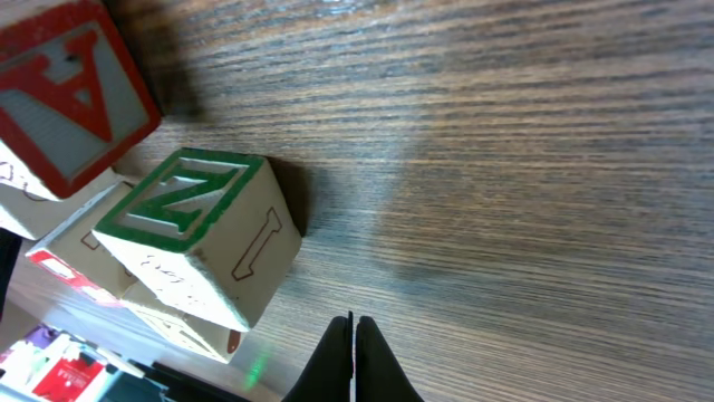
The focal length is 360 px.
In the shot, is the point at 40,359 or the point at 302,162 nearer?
the point at 302,162

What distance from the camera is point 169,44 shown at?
70 mm

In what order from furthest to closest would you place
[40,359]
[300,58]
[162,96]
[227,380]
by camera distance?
[40,359], [227,380], [162,96], [300,58]

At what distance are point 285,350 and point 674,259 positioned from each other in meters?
0.173

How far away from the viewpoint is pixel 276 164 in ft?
0.276

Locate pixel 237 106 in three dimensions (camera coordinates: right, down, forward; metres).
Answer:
(-0.024, -0.020, 0.076)

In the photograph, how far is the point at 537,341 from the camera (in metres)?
0.095

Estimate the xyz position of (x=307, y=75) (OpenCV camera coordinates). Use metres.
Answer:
(-0.008, -0.022, 0.064)

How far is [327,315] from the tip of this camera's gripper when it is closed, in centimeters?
4.3

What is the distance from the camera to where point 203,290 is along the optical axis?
0.249 ft

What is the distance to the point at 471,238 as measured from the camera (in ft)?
0.253

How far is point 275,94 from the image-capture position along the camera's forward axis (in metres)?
0.069

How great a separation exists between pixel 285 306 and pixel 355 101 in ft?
0.345

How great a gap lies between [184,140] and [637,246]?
9.9 centimetres

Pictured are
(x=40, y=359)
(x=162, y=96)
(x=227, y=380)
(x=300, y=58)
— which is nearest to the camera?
(x=300, y=58)

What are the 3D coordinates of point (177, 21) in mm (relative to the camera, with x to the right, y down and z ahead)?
(-32, -33, 66)

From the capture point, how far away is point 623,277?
69 millimetres

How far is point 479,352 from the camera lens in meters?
0.112

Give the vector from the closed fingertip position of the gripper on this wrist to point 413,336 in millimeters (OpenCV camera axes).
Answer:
(20, 11, 26)

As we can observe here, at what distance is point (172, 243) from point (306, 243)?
1.61 inches

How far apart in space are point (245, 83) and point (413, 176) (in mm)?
37

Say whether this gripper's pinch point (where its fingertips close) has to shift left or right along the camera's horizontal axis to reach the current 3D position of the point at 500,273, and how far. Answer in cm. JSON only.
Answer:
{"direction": "right", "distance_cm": 3.3}

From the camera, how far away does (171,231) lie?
0.072m

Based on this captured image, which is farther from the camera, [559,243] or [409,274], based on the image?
[409,274]

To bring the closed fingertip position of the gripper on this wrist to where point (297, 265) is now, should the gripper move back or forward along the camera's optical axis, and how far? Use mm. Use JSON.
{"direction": "forward", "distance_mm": 21}

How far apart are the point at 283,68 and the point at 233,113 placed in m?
0.019

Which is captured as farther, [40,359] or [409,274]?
[40,359]
